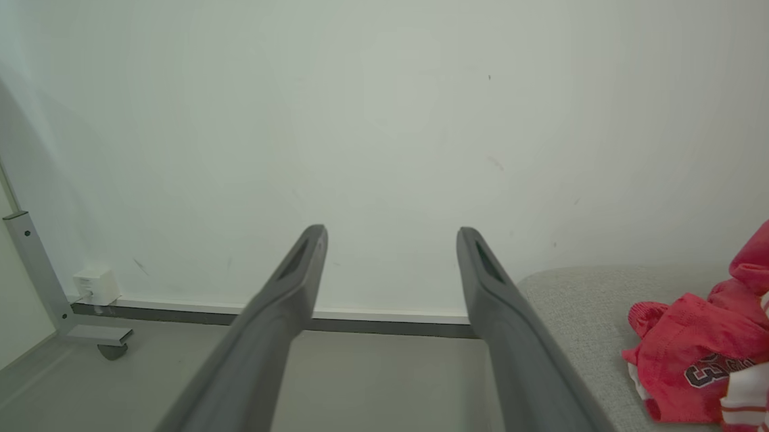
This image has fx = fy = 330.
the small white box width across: 9.8cm
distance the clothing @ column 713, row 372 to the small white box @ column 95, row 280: 118.8cm
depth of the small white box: 83.6cm
